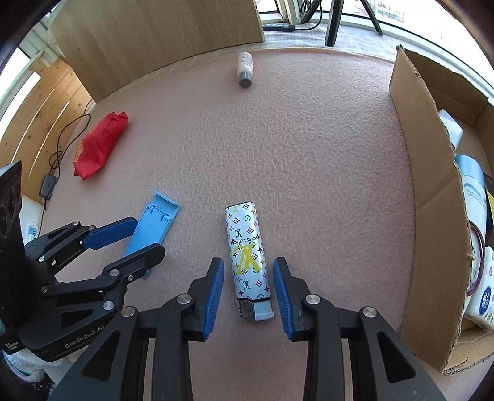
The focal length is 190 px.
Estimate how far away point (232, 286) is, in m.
0.131
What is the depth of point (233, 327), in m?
0.121
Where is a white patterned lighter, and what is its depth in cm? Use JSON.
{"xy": [253, 291], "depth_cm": 11.6}
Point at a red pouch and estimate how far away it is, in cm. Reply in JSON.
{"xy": [95, 148], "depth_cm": 20.0}
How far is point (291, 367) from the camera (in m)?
0.101
